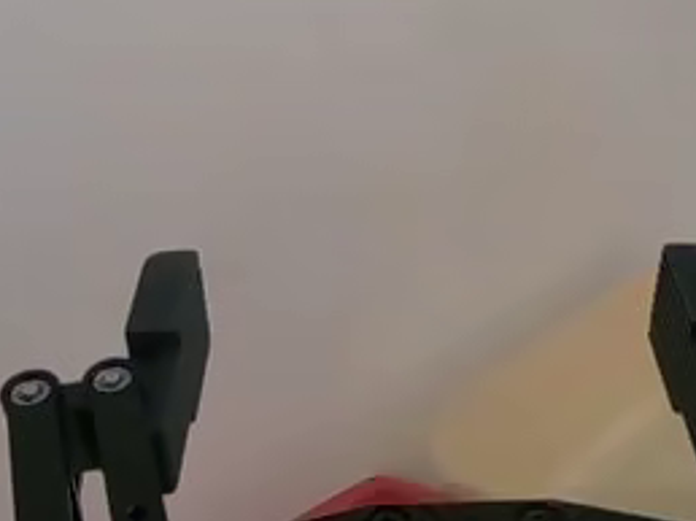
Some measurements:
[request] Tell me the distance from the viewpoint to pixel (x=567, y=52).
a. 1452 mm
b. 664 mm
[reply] b
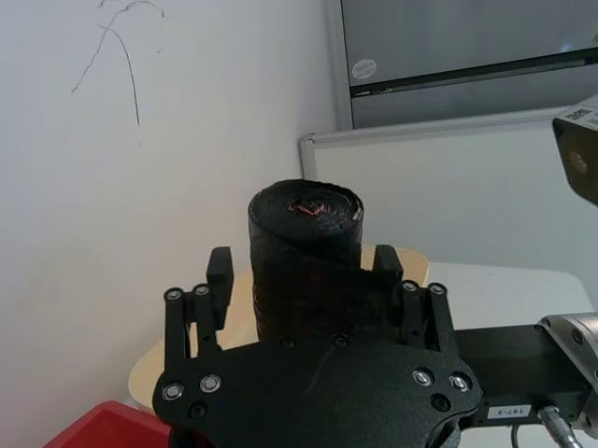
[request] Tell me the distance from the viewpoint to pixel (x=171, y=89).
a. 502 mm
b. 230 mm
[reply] a
